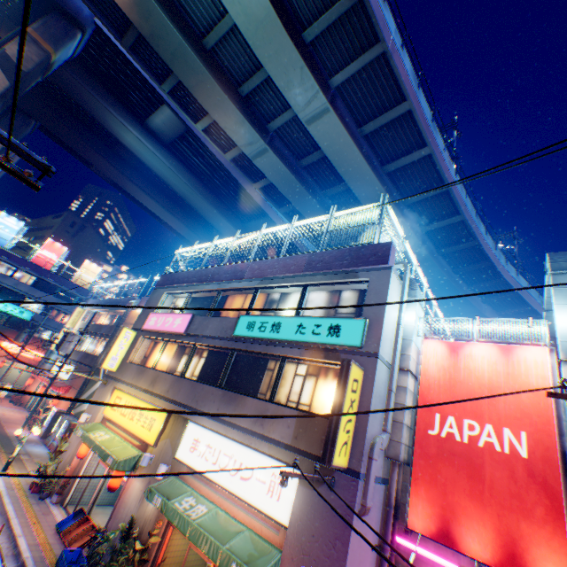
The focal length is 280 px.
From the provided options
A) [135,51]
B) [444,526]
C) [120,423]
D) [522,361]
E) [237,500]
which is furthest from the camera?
[135,51]

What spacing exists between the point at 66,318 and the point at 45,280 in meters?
6.40

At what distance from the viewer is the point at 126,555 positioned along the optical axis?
28.8ft

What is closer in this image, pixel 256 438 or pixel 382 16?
pixel 256 438

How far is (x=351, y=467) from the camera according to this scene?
6984 mm

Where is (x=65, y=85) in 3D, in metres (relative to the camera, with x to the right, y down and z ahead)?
(-17.33, -15.71, 22.50)

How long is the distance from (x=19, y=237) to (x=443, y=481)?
5399 cm

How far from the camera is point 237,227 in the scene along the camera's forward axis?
33.6 metres

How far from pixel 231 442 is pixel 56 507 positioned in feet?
34.6

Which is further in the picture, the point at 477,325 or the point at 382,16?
the point at 382,16

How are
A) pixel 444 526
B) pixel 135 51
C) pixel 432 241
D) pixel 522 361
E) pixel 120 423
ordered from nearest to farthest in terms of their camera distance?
pixel 444 526 < pixel 522 361 < pixel 120 423 < pixel 135 51 < pixel 432 241

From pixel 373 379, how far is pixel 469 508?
11.2 ft

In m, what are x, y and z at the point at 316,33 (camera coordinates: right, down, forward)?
(1.74, -13.14, 14.88)

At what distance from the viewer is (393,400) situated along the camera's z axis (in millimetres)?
8336

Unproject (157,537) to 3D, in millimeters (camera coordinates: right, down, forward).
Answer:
(-4140, 8324, 9297)

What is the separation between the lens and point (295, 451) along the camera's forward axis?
26.2 ft

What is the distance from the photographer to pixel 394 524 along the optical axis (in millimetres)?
7469

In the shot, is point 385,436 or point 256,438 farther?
point 256,438

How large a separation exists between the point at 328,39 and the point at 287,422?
18.8m

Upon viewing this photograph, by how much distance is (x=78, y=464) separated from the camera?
46.8 ft

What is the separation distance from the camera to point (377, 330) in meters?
8.46

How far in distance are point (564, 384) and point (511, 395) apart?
3051mm

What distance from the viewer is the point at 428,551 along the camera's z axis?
23.4 feet
